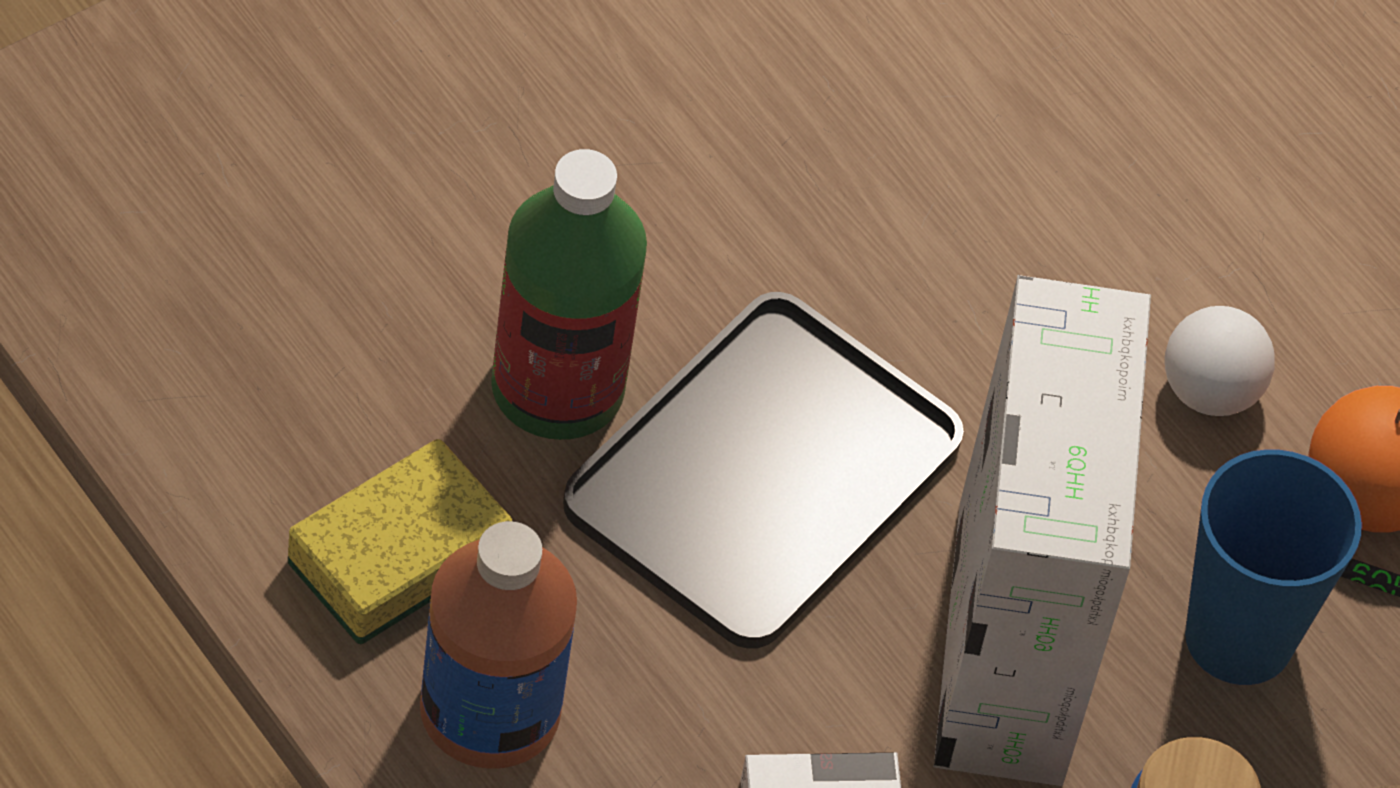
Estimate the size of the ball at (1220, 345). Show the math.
True size ≈ 5.6 cm
Opposite edges: (1220, 306), (1220, 415)
Size in pixels = 415 - 306 = 109 px
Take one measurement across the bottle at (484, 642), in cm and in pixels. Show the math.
True size ≈ 6.9 cm
Opposite edges: (427, 636), (569, 653)
Size in pixels = sqrt((569 - 427)^2 + (653 - 636)^2) = 143 px
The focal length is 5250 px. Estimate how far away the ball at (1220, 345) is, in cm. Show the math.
Distance from the camera = focal length * true size / size in pixels = 5250 * 5.6 / 109 = 269.7 cm
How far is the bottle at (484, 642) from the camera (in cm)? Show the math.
Distance from the camera = focal length * true size / size in pixels = 5250 * 6.9 / 143 = 253.3 cm
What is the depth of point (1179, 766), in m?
2.490
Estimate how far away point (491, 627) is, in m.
2.477
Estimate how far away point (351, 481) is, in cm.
265.2
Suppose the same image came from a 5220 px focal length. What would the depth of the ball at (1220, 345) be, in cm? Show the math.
Distance from the camera = focal length * true size / size in pixels = 5220 * 5.6 / 109 = 268.2 cm
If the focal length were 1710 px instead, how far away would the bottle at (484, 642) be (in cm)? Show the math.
Distance from the camera = focal length * true size / size in pixels = 1710 * 6.9 / 143 = 82.5 cm
